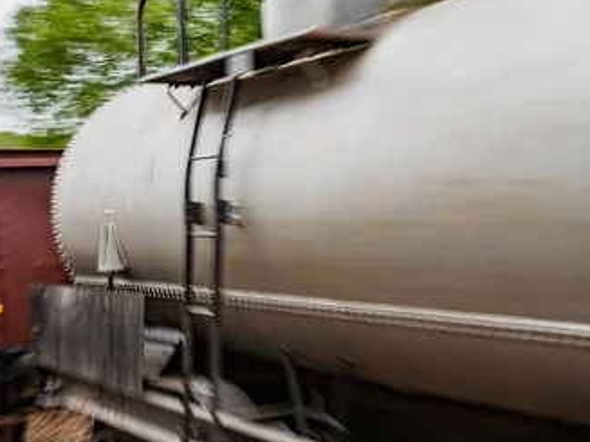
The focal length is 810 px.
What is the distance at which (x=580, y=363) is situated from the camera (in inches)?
97.2

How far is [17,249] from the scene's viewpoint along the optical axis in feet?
22.0

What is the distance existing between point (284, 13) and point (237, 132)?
632 mm

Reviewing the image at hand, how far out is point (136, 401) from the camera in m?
4.79

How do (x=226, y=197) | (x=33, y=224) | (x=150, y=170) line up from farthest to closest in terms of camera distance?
(x=33, y=224) → (x=150, y=170) → (x=226, y=197)

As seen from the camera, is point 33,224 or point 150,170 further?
point 33,224

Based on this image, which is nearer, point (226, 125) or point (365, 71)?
point (365, 71)

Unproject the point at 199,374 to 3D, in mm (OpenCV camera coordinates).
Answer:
(-543, 882, 4743)

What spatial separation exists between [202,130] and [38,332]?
2.32 meters

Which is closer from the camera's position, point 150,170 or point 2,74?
point 150,170

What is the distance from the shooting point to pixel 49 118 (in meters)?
18.9

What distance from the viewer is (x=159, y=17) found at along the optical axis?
16053mm

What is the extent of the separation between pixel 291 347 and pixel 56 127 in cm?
1607

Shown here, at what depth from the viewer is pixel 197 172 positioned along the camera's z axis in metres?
4.17

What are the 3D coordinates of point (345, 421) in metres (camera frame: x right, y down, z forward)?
(0.26, 1.01, 4.08)

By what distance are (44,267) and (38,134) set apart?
42.2 feet

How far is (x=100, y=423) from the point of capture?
540 centimetres

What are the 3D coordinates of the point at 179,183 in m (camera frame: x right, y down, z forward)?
(-0.59, -0.19, 4.31)

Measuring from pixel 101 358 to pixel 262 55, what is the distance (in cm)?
218

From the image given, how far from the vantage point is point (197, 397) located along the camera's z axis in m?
4.27

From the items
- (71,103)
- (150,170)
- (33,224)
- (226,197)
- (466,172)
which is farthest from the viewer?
(71,103)

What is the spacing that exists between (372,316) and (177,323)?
189 centimetres

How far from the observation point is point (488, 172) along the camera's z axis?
2660 millimetres
